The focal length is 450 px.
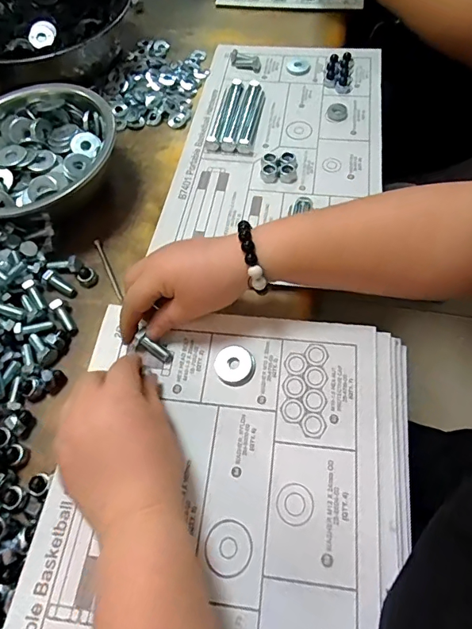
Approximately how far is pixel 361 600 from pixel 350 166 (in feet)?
1.269

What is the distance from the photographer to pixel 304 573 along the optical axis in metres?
0.303

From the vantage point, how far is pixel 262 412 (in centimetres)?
34.7

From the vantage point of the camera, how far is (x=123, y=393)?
29.4cm

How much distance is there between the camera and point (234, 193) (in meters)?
0.475

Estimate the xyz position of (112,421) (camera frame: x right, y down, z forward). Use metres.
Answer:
(-0.072, 0.062, 0.278)

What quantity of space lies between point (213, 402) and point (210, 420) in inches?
0.53

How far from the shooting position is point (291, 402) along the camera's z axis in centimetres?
34.8

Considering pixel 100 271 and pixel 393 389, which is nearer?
pixel 393 389

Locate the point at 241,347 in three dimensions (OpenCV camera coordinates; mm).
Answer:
(5, 25, 367)

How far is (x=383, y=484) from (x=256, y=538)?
9.3cm

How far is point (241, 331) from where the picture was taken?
1.223 ft

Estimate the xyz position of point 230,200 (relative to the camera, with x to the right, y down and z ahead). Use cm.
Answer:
(-0.6, -12.2, 47.0)

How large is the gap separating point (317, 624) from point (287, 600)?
0.021 metres

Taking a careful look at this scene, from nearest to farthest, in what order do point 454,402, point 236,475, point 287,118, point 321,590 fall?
point 321,590 → point 236,475 → point 287,118 → point 454,402

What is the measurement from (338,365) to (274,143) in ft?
0.926

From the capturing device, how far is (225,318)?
37.8cm

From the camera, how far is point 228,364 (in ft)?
1.188

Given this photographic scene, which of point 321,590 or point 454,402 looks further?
point 454,402

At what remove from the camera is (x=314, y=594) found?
0.298 meters

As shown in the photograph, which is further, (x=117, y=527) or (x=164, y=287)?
(x=164, y=287)

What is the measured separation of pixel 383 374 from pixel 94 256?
0.964 feet

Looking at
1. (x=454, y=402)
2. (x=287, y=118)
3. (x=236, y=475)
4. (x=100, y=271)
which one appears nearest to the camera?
(x=236, y=475)
